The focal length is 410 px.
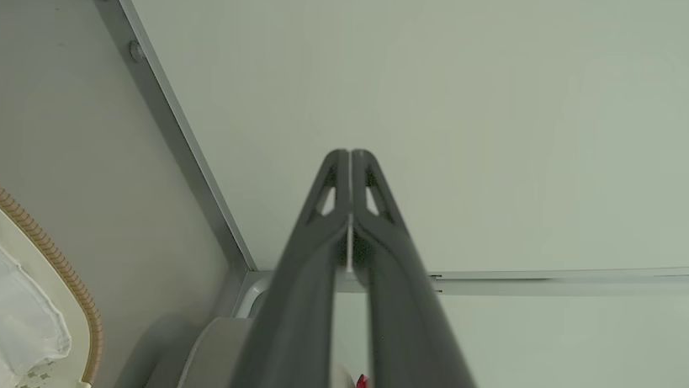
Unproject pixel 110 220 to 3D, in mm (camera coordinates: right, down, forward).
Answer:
(-373, 43, 652)

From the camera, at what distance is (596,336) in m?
0.954

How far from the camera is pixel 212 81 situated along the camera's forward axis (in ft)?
2.137

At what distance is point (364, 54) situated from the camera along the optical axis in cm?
58.7

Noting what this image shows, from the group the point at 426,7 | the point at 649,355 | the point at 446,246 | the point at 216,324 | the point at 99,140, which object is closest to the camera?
the point at 426,7

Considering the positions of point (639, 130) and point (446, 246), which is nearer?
point (639, 130)

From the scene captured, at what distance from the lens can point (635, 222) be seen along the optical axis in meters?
0.718

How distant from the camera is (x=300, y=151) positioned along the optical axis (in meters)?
0.728

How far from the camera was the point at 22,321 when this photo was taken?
1.413 feet

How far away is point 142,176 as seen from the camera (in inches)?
28.38

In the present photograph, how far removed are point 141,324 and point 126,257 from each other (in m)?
0.125

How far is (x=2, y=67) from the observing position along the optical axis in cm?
47.4

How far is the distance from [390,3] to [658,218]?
0.588m

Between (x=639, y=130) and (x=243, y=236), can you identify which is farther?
(x=243, y=236)

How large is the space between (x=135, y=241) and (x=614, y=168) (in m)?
0.802

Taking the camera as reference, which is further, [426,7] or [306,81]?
[306,81]

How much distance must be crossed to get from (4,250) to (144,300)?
37.2 cm

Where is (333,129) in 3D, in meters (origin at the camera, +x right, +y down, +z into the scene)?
(-0.017, -0.112, 0.686)

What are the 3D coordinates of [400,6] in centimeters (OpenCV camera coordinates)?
(7.8, -25.7, 53.1)

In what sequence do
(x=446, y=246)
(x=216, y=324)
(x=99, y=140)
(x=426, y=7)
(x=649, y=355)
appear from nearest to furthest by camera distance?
(x=426, y=7) < (x=99, y=140) < (x=216, y=324) < (x=446, y=246) < (x=649, y=355)

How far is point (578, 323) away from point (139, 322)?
35.22 inches

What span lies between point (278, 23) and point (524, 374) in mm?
1056

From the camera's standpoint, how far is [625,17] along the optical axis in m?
0.490
